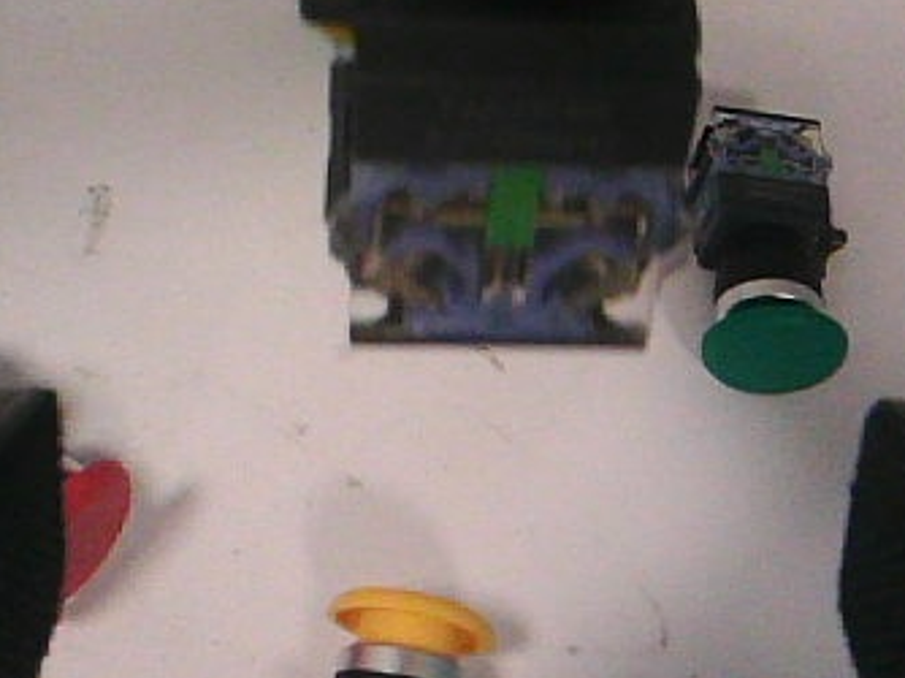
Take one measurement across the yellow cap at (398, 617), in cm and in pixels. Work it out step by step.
True span ≈ 3.8 cm
Opposite edges: (331, 605), (494, 635)
Span in the image = √((494 - 331)² + (635 - 605)²) = 166 px
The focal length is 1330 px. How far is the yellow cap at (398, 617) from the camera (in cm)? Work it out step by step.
Distance = focal length × true span / span in the image = 1330 × 3.8 / 166 = 30.4 cm
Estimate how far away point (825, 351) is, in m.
0.367
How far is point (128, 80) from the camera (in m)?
0.395
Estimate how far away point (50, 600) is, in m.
0.114
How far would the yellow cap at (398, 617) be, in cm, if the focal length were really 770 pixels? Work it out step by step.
Distance = focal length × true span / span in the image = 770 × 3.8 / 166 = 17.6 cm
